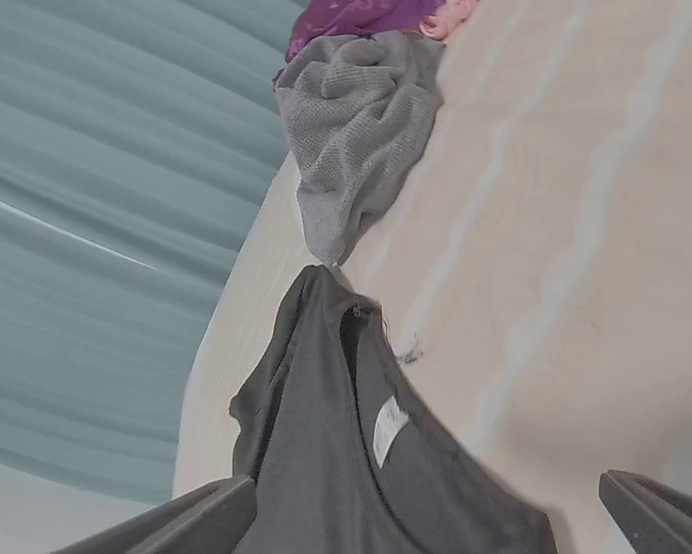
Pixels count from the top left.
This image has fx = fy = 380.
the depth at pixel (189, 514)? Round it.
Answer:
0.07 metres
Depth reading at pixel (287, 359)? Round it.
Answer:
0.35 metres
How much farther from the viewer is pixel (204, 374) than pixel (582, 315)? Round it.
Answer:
0.89 metres
